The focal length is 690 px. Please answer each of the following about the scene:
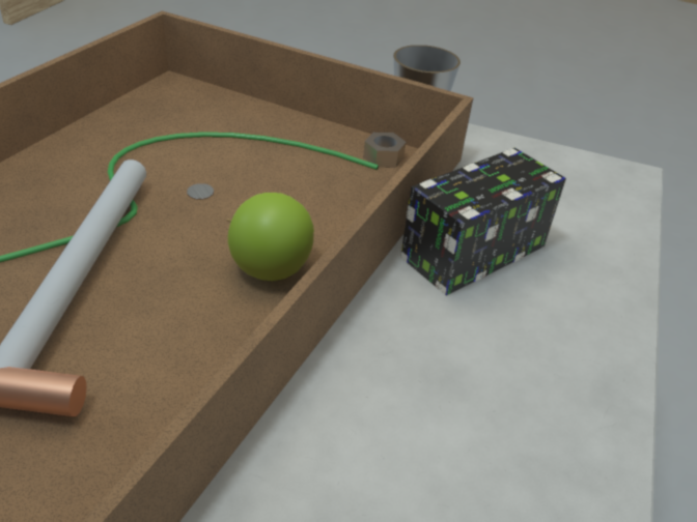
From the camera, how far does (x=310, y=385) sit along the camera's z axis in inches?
19.70

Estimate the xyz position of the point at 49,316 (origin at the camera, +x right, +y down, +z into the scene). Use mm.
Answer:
(-216, 40, 496)

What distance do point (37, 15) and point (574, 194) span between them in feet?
7.998

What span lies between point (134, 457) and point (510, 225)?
34.7cm

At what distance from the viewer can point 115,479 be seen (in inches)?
16.85

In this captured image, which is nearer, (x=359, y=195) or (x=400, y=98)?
(x=359, y=195)

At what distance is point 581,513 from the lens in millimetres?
437

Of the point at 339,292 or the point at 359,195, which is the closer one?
the point at 339,292

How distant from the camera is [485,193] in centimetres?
57.1

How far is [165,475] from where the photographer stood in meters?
0.374

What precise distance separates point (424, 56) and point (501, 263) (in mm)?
308

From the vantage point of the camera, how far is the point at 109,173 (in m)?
0.677

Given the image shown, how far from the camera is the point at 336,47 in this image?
250.8cm

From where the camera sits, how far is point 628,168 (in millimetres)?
772

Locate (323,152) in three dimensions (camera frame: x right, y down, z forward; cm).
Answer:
(-2.7, -11.6, 74.2)

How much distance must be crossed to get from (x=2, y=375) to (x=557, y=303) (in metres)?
0.427

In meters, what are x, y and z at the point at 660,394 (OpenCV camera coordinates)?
(0.598, 0.255, 1.333)

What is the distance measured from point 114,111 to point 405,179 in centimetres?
38.2

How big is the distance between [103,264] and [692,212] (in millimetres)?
1677

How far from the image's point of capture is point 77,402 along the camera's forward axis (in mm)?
452

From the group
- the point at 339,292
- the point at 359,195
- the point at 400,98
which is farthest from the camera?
the point at 400,98

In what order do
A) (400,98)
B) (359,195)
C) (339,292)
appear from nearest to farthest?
1. (339,292)
2. (359,195)
3. (400,98)
